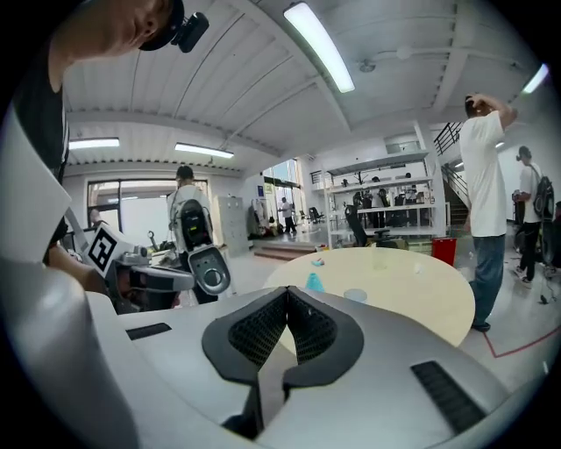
[request] How far does the camera sit from pixel <223, 242>? Roughly is fine.
[reply] 12ft.
[request] Which of pixel <230, 177> and pixel <274, 110> is at the front, depth-wise?
[reply] Pixel <274, 110>.
[request] Let me know whether pixel <242, 153> is farther from the camera than 19ft. Reply YES or NO.
[reply] NO
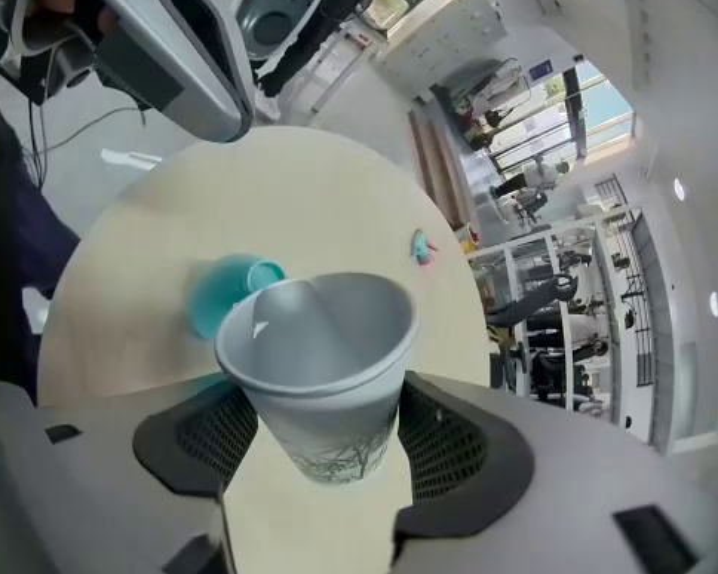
[request] Which of pixel <441, 187> and pixel <134, 229> is at the front, depth-wise?
[reply] Pixel <134, 229>.
[request] Let me know whether pixel <183, 238> is farther from the camera than 0.3ft. Reply YES or NO.
[reply] YES
